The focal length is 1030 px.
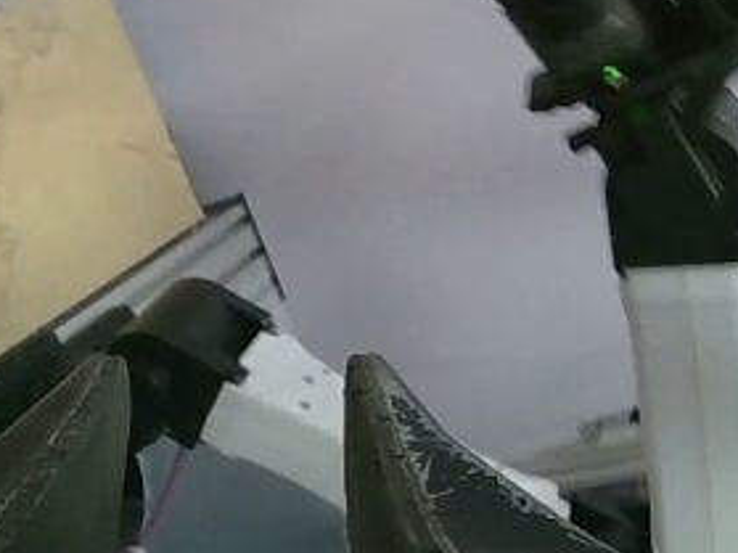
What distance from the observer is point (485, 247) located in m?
0.828

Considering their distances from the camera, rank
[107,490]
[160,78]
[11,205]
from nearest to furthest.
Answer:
[107,490] → [11,205] → [160,78]

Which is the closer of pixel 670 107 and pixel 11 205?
pixel 670 107

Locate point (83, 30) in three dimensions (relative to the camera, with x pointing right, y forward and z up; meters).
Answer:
(-0.217, 0.759, 0.187)

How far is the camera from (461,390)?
0.886 meters

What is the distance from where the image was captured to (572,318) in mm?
830

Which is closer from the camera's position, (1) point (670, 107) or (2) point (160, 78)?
(1) point (670, 107)

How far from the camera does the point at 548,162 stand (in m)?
0.785

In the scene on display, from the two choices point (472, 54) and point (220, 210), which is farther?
point (220, 210)

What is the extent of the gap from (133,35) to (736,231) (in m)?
0.584

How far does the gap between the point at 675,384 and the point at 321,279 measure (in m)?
0.458

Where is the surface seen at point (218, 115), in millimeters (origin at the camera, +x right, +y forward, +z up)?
(-128, 859, 137)

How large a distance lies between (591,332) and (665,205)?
415 millimetres

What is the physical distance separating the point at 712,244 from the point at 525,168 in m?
0.372

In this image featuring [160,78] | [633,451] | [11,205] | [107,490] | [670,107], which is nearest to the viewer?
[107,490]

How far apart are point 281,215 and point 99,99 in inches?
7.59

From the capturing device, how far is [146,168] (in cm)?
78.8

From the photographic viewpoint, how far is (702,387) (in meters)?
0.463

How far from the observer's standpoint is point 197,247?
2.667ft

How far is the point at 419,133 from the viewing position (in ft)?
2.649

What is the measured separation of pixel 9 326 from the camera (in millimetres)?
628

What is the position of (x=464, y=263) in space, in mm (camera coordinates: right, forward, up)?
(75, 839, 12)

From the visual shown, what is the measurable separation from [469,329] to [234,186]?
0.232m
